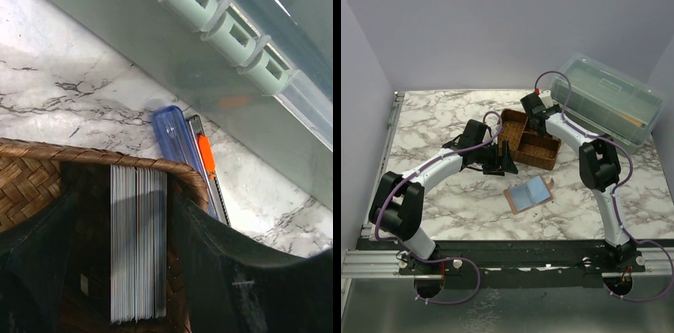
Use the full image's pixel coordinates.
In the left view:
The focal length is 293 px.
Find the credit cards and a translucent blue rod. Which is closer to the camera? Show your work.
Credit cards: at (138, 243), depth ≈ 14.7 cm
Translucent blue rod: at (174, 137), depth ≈ 20.7 cm
Depths: 14.7 < 20.7
Closer: credit cards
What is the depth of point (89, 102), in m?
0.193
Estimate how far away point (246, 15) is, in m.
0.097
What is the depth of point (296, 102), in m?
0.116
